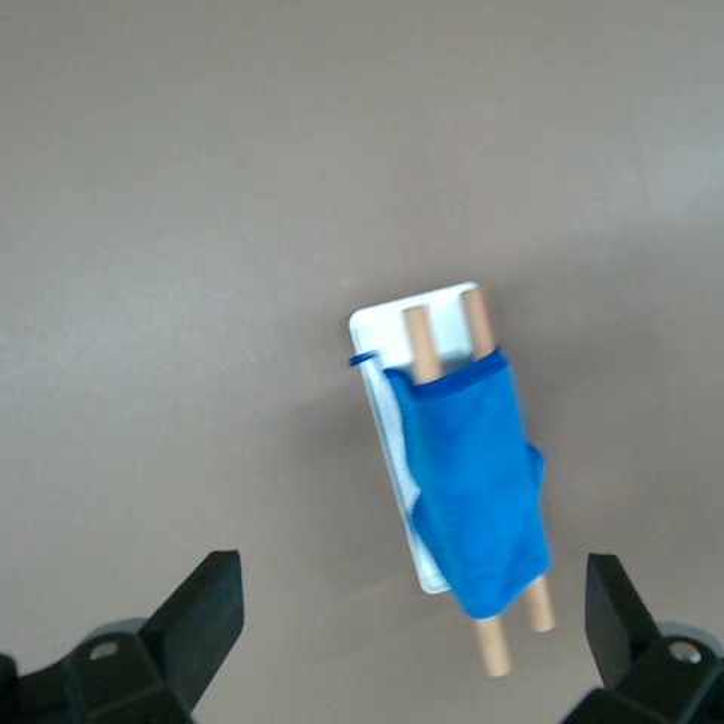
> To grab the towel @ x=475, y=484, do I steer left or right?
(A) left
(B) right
(B)
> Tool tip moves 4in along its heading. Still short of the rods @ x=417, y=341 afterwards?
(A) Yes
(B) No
(A)
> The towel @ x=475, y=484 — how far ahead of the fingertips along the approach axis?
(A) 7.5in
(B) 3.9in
(A)
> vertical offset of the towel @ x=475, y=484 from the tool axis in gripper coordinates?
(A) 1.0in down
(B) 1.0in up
(A)
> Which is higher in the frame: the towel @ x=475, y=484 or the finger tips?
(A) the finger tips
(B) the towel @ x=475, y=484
(B)
